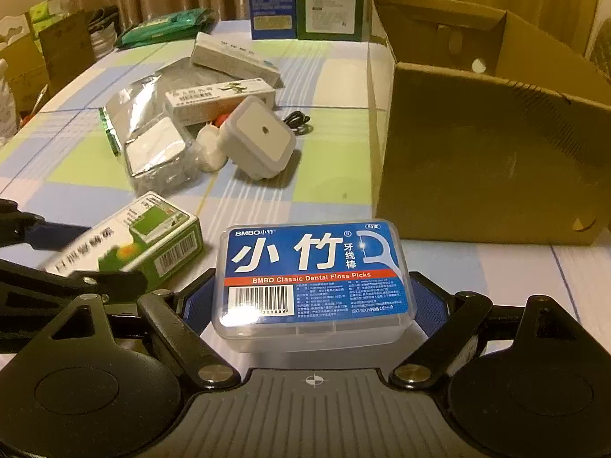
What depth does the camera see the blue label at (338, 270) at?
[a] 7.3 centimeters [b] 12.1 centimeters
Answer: [b]
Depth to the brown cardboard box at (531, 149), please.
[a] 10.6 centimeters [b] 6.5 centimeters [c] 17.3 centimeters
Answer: [c]
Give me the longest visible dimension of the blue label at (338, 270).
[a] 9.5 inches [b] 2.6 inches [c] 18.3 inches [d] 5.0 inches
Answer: [b]
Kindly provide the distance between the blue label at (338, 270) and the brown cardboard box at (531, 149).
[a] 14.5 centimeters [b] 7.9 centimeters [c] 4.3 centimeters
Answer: [a]
